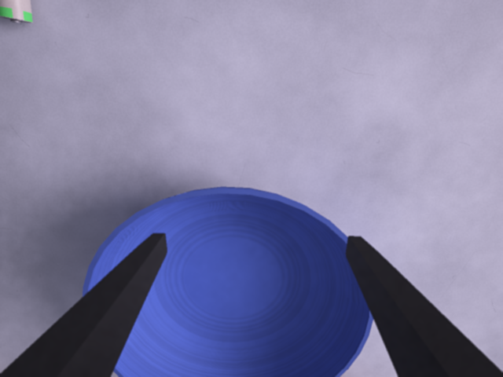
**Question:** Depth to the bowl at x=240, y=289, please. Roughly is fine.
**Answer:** Approximately 0.22 meters.

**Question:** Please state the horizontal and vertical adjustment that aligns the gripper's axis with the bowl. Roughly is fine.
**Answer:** 0.01 meters to the left / 0.09 meters down.

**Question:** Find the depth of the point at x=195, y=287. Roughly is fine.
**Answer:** Approximately 0.22 meters.

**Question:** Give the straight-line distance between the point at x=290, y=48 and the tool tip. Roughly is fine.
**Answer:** Approximately 0.12 meters.

